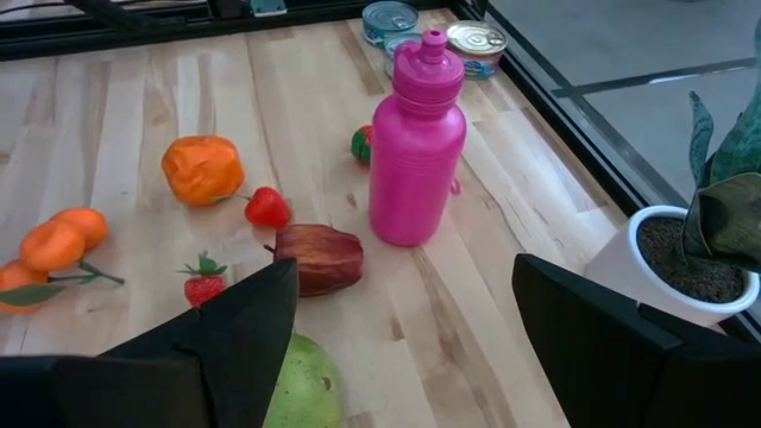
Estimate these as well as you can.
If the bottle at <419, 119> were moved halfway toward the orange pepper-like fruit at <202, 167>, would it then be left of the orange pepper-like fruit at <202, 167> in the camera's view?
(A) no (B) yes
A
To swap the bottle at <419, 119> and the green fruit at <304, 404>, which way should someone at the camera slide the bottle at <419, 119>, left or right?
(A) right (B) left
B
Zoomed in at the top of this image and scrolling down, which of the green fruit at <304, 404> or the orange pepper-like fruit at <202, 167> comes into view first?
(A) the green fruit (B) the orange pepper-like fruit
B
